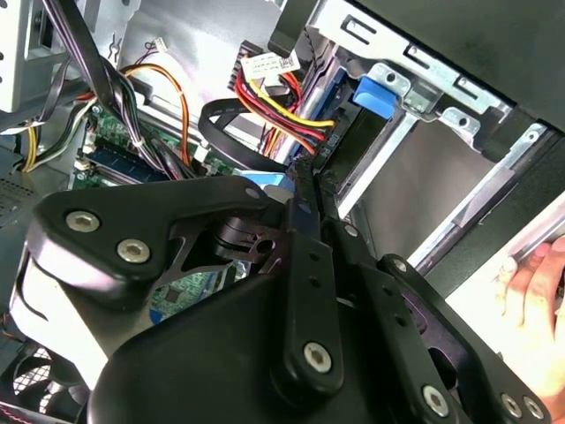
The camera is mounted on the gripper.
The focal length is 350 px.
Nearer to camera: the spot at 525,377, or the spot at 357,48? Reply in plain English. That would be the spot at 357,48.
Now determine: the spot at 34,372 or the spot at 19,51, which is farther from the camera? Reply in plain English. The spot at 34,372 is further away.
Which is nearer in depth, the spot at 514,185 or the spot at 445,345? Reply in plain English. The spot at 445,345, it seems.
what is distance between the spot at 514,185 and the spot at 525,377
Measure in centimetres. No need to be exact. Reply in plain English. approx 37 cm
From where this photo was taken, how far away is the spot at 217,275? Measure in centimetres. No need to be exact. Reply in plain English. Approximately 34 cm.
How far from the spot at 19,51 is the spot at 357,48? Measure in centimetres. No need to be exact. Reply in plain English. 13 cm or so.
